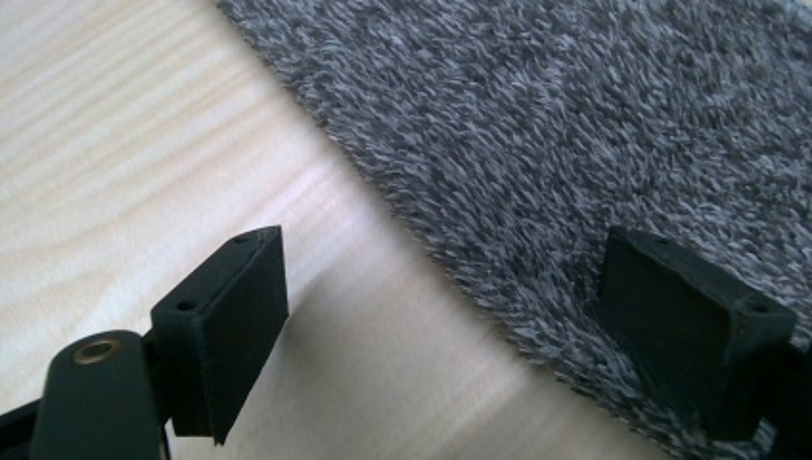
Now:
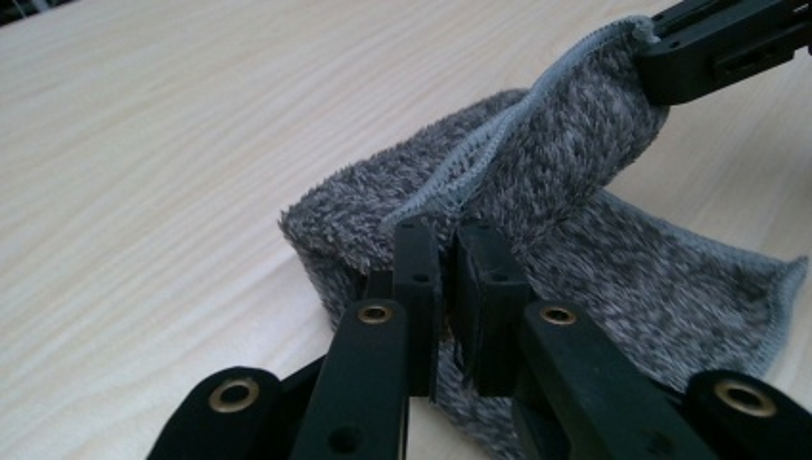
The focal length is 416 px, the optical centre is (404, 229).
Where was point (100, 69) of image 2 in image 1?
out of view
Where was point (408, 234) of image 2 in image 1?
moved
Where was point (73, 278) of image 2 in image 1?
out of view
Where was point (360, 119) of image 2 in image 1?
out of view
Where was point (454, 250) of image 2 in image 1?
moved
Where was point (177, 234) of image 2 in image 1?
[120, 51]
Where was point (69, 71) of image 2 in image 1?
out of view
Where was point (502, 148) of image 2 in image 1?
moved
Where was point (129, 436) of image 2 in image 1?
[52, 310]
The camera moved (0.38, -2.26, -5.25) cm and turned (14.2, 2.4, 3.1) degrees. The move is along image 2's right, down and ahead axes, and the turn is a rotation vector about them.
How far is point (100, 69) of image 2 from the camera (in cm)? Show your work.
Same point in image 1: out of view, so can't triangulate
Depth by eye: about 28.6 cm
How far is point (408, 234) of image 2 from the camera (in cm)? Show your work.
Same point in image 1: it moved, so can't triangulate
Depth by eye: about 9.2 cm
